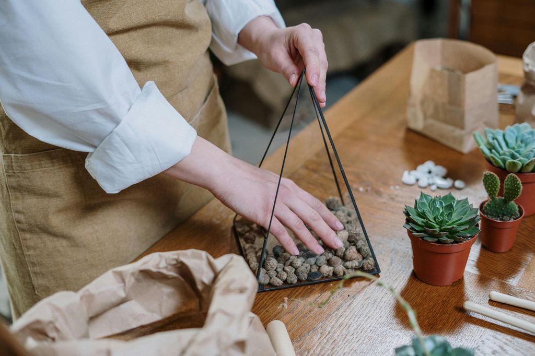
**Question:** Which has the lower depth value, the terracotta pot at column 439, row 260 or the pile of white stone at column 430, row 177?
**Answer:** The terracotta pot.

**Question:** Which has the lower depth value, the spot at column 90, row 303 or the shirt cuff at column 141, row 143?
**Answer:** The spot at column 90, row 303.

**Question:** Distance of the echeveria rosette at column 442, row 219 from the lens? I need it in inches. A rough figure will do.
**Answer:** 31 in.

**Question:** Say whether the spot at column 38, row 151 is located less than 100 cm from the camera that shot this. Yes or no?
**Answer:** Yes.

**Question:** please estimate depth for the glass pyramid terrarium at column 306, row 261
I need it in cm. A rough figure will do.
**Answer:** 85 cm.

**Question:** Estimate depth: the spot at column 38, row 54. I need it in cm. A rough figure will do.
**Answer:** 75 cm.

